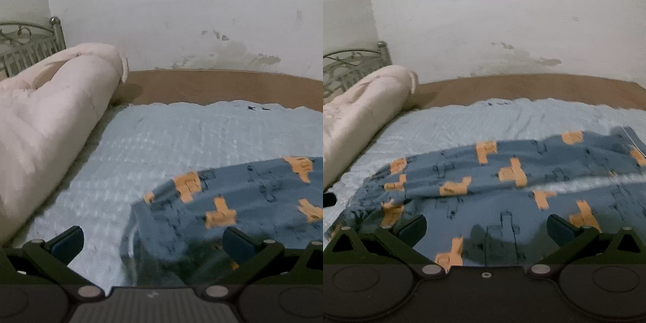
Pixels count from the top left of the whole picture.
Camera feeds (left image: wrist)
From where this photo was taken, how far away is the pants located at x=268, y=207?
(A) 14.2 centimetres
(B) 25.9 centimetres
(B)
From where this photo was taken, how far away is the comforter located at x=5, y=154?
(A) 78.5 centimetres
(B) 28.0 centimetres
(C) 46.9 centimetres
(B)
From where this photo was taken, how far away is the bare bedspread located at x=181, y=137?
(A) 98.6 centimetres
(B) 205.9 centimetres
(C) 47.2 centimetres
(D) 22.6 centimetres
(C)
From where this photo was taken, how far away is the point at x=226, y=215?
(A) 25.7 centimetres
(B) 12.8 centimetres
(A)
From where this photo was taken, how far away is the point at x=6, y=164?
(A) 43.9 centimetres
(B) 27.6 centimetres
(B)
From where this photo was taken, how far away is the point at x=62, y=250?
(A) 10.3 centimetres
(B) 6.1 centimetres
(A)
